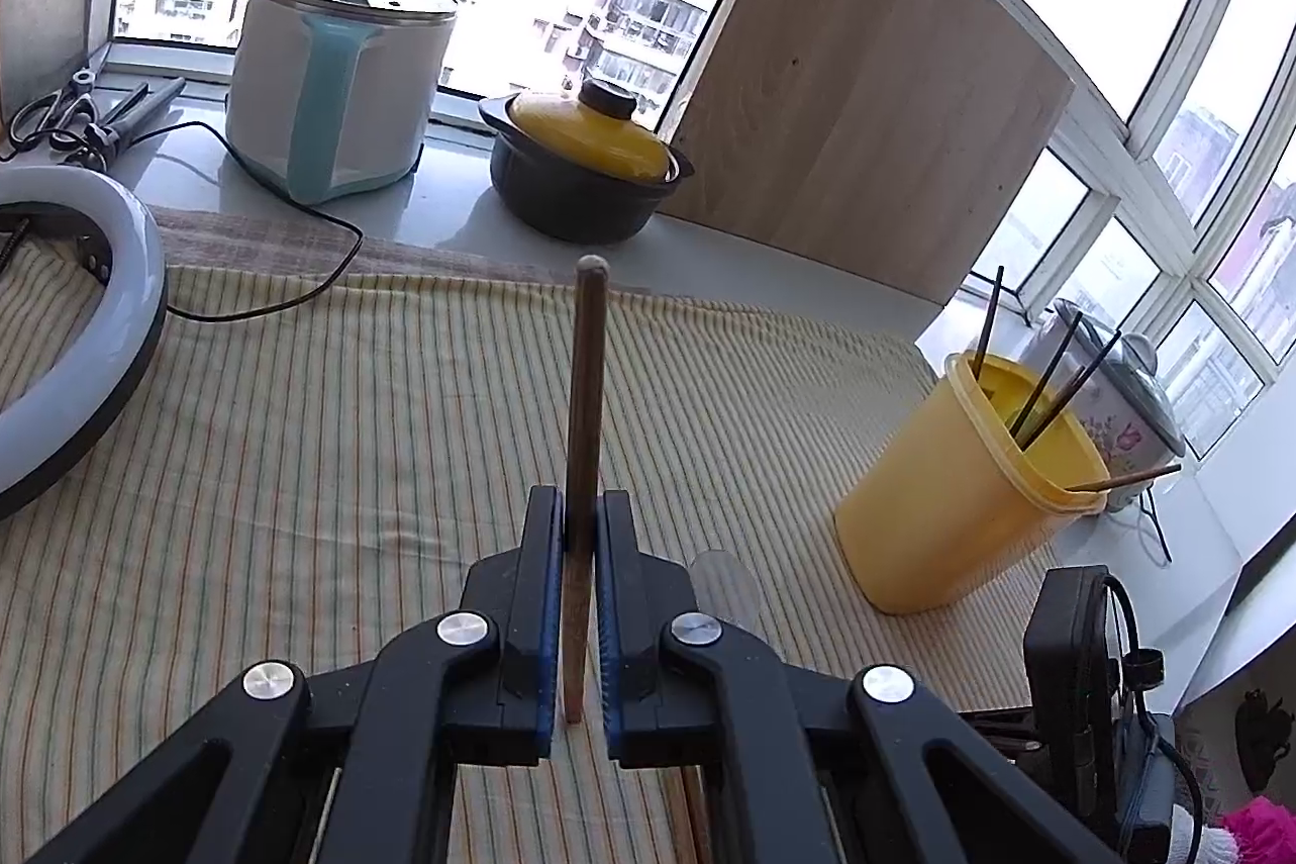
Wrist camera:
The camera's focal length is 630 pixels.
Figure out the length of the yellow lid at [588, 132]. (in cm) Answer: 13.1 centimetres
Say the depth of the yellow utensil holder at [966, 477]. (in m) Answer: 0.274 metres
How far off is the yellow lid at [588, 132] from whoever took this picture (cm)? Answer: 47.0 centimetres
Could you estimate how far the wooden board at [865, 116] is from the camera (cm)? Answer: 60.5 centimetres
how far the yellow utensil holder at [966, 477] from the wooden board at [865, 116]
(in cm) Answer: 48.0 centimetres
